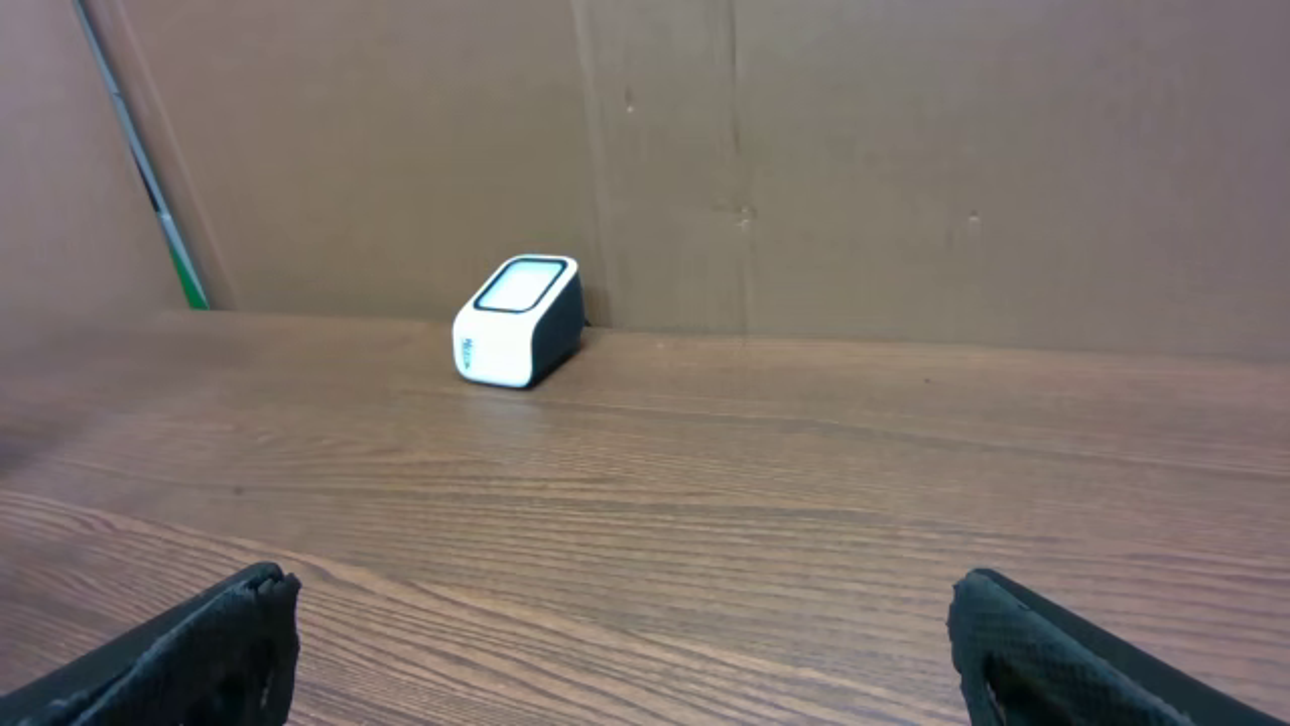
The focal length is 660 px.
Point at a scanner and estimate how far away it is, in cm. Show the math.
Position in the image: (519, 319)
Edges: (454, 321), (585, 321)
Apparent size = 585 - 454 = 131 px
True size ≈ 12.5 cm
Depth = focal length × true size / apparent size = 660 × 12.5 / 131 = 63.0 cm
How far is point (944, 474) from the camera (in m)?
0.416
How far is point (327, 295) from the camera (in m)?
0.891
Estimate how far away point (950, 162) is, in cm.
52.4
